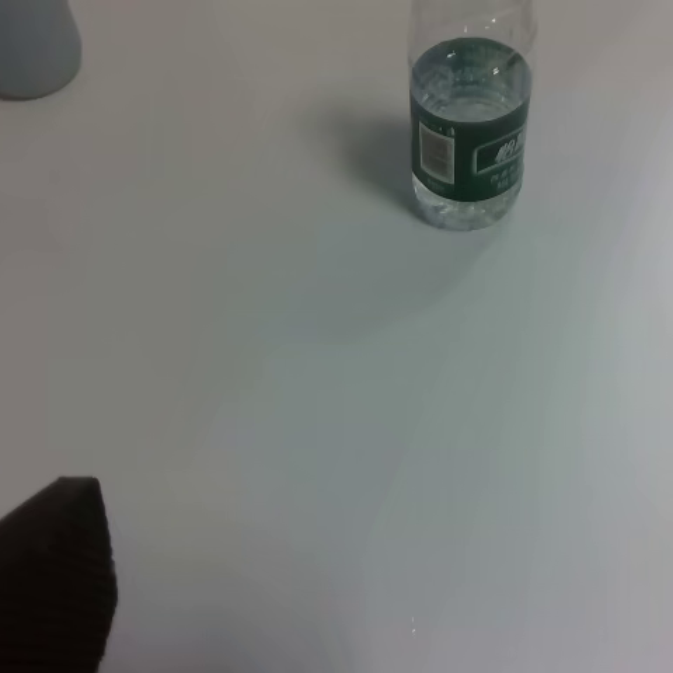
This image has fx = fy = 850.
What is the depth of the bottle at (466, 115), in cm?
35.9
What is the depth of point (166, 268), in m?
0.395
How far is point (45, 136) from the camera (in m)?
0.447
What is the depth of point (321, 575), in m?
0.307
